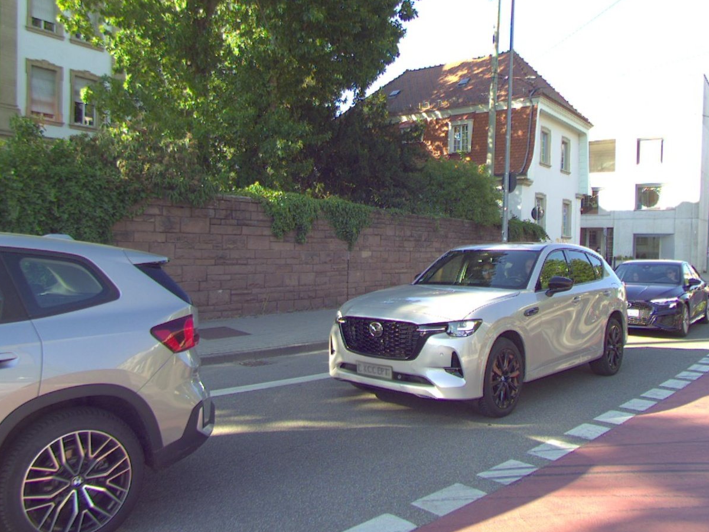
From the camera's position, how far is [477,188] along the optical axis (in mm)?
19738

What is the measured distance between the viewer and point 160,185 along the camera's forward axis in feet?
34.7

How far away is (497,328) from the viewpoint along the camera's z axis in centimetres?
548

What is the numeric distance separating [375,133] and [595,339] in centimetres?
1244

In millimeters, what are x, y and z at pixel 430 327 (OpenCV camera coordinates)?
(675, 528, 5279)

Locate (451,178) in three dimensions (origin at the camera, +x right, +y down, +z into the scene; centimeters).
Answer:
(332, -292, 2026)

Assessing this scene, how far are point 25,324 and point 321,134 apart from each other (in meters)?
12.8

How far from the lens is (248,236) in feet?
39.6

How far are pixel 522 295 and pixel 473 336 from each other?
0.97m

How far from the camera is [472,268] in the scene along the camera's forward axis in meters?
8.21

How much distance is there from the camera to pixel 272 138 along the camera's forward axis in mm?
14413

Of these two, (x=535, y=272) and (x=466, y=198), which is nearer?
(x=535, y=272)

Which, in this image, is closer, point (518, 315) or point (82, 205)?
point (518, 315)

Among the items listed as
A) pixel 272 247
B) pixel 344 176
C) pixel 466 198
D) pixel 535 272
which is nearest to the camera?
pixel 535 272

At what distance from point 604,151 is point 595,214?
4748 millimetres

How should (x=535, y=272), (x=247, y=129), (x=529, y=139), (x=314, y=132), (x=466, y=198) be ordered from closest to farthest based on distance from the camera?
(x=535, y=272) → (x=247, y=129) → (x=314, y=132) → (x=466, y=198) → (x=529, y=139)

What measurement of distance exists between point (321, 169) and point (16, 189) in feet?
36.4

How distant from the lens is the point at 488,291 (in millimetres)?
5921

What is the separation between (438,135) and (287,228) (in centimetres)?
1770

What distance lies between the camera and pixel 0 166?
8781 millimetres

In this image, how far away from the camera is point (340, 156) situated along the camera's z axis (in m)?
18.1

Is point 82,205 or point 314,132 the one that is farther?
point 314,132

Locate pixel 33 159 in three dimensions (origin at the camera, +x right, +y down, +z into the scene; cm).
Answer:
(-510, -162, 915)
